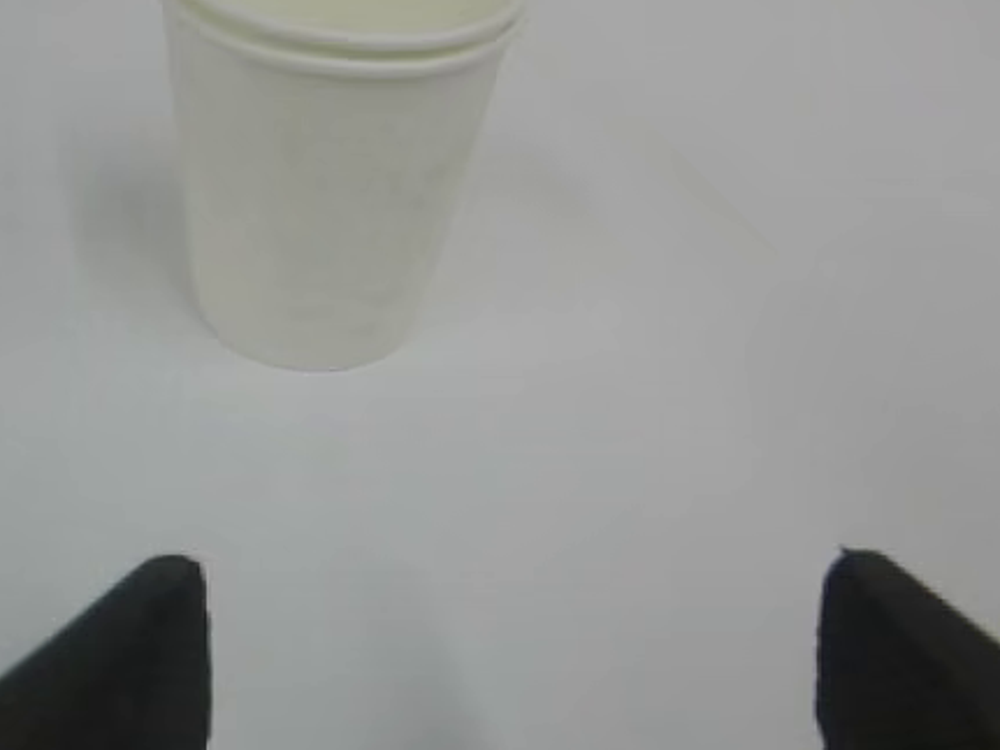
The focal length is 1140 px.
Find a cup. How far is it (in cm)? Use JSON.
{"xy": [344, 5], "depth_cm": 24.9}
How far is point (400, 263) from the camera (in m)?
0.244
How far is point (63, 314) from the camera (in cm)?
25.6
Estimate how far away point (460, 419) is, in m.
0.255
